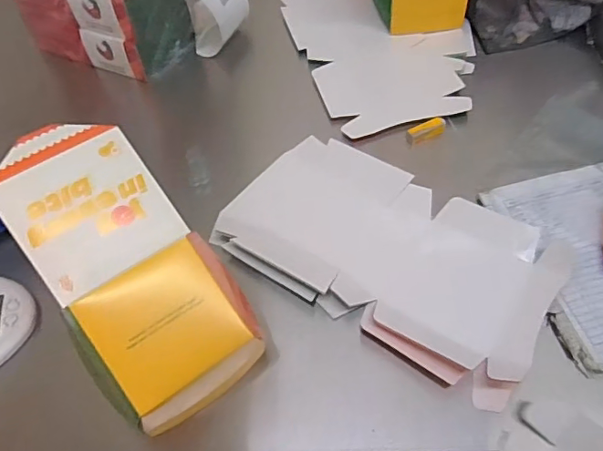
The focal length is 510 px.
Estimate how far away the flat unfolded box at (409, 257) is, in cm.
49.9
